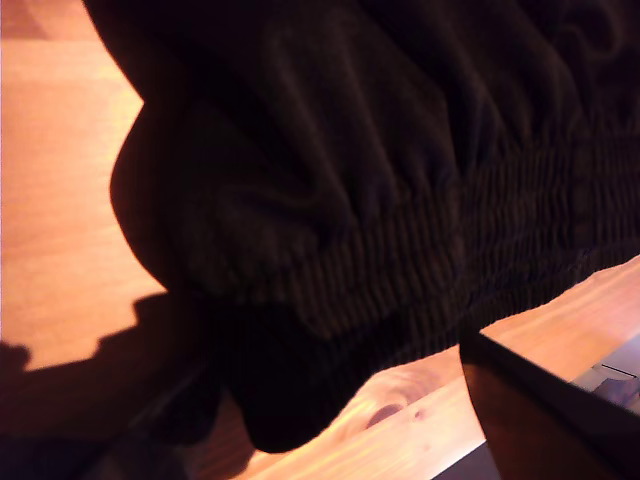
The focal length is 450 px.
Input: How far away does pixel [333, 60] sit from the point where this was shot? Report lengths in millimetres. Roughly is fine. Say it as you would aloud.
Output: One hundred thirteen millimetres
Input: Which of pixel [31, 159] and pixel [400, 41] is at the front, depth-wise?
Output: Pixel [31, 159]
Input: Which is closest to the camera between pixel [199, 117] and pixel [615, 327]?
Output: Pixel [199, 117]
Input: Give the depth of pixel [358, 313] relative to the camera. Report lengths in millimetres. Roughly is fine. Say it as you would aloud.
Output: One hundred twenty-six millimetres
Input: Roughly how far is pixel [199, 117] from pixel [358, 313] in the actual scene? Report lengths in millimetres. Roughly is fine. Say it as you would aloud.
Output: Sixty-six millimetres
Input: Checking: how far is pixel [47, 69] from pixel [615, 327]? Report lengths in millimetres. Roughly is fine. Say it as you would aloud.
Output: Three hundred twenty millimetres
